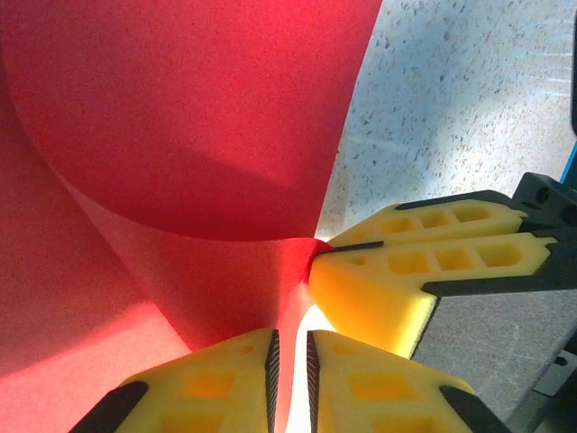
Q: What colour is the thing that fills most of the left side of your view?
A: Red
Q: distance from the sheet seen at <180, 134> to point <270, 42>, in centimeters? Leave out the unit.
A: 3
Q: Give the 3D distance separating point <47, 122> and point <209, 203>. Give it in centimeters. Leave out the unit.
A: 4
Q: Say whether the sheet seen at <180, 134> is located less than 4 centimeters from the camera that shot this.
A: No
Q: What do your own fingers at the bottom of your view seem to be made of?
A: Plastic or rubber
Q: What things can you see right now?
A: I can see a curled red sheet, yellow and black gripper fingers, and a pale speckled surface.
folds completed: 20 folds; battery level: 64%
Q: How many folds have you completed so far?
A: 20 folds
